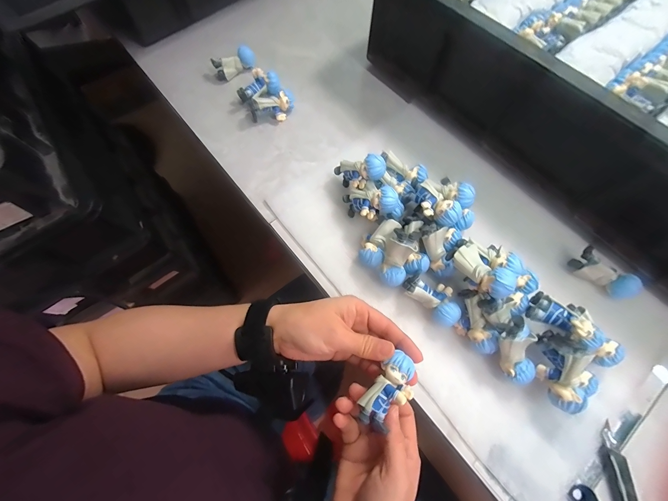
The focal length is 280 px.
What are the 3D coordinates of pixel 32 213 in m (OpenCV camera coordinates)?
(-0.404, -0.050, 0.379)

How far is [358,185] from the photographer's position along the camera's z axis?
0.323 meters

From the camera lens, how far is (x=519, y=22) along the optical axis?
13.76 inches

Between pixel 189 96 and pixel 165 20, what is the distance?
0.122 metres

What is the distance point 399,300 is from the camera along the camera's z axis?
1.022 ft

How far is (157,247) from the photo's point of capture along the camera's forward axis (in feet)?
1.890

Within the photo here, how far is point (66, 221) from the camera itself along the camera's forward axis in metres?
0.401

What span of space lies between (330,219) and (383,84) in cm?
24.6

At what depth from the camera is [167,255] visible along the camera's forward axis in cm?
62.4

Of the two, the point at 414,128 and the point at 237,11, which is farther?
the point at 237,11

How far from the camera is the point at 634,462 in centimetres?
25.8

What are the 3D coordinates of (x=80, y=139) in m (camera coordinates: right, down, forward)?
(-0.500, -0.218, 0.559)

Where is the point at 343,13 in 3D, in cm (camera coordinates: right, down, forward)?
(1.7, -41.1, 49.0)

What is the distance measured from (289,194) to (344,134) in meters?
0.124

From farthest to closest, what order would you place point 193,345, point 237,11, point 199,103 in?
point 237,11
point 199,103
point 193,345

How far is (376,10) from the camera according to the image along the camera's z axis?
371mm

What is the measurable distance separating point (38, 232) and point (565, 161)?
0.680m

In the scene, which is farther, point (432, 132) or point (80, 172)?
point (80, 172)

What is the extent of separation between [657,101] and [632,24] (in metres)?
0.121

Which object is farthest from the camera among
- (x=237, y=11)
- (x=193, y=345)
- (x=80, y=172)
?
(x=80, y=172)

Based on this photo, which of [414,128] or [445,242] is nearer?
[445,242]

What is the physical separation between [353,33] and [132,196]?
570mm

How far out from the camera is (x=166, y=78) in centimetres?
43.7
